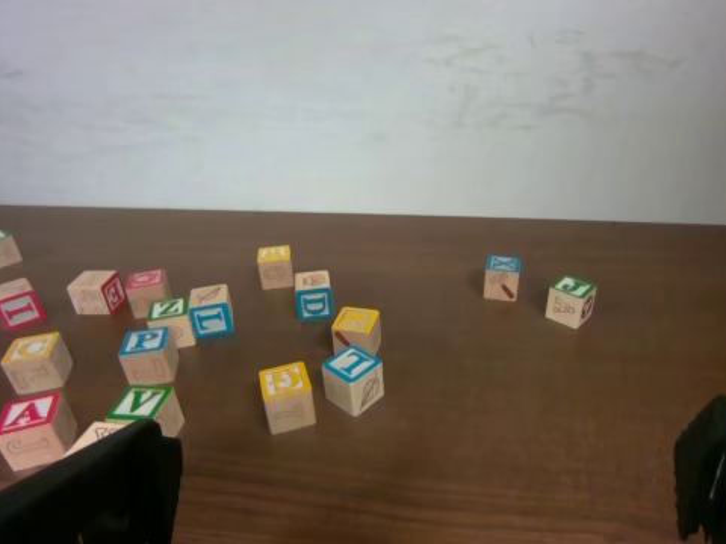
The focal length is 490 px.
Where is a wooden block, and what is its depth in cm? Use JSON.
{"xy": [354, 367], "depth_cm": 33.4}
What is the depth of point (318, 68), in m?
0.561
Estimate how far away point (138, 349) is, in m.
0.352
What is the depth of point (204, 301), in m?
0.407
